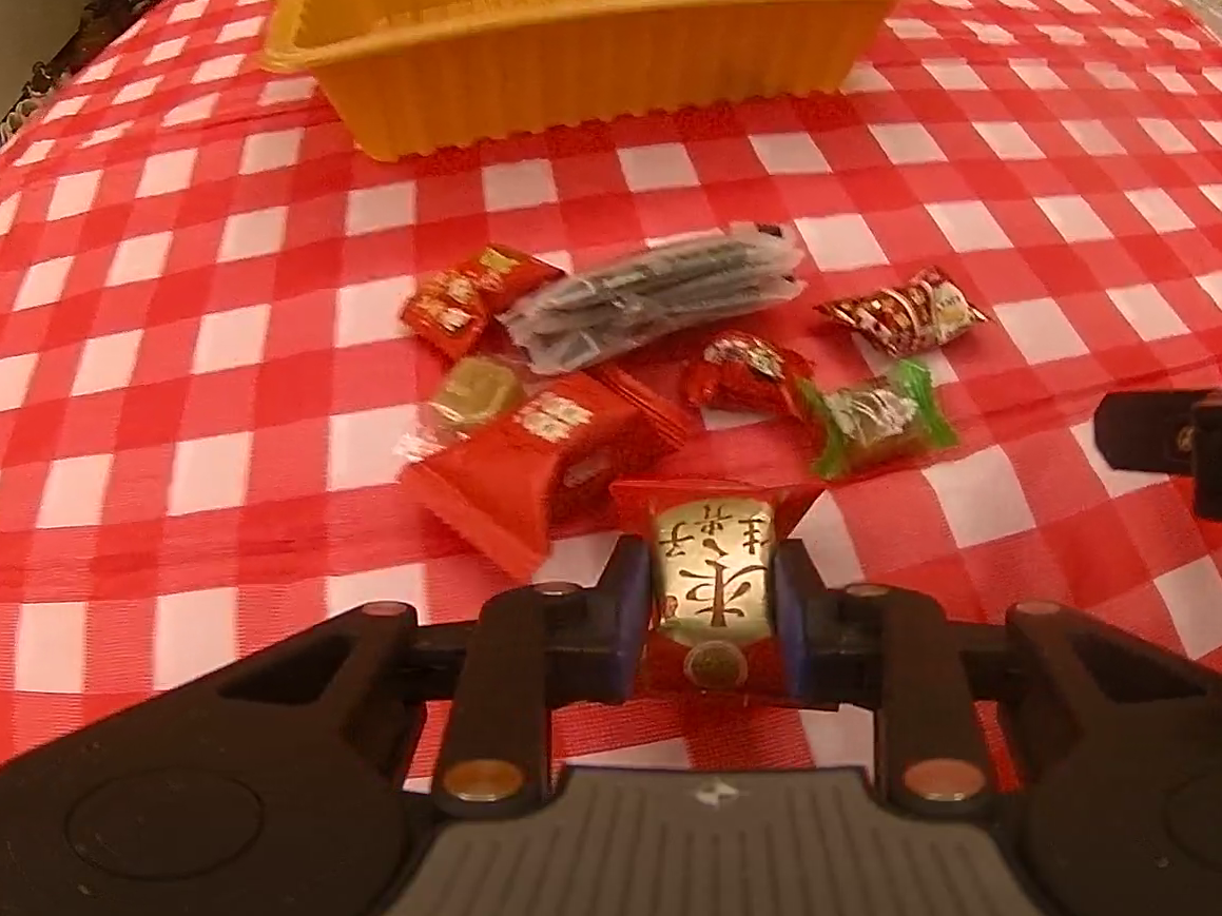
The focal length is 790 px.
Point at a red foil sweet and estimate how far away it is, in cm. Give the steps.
Pixel: (737, 369)
Edge pixels: (689, 364), (801, 379)
Size in the image = sqrt((801 - 689)^2 + (379 - 364)^2) = 113 px
Actual size ≈ 3.2 cm
Distance = focal length * actual size / size in the image = 790 * 3.2 / 113 = 22.4 cm
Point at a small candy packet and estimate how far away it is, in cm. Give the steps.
Pixel: (890, 416)
Edge pixels: (869, 379), (886, 461)
Size in the image = sqrt((886 - 869)^2 + (461 - 379)^2) = 84 px
Actual size ≈ 2.4 cm
Distance = focal length * actual size / size in the image = 790 * 2.4 / 84 = 22.6 cm
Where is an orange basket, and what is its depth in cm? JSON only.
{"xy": [427, 7], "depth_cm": 39.7}
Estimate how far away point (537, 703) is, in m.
0.073
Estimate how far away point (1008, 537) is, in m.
0.206
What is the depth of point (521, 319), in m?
0.220
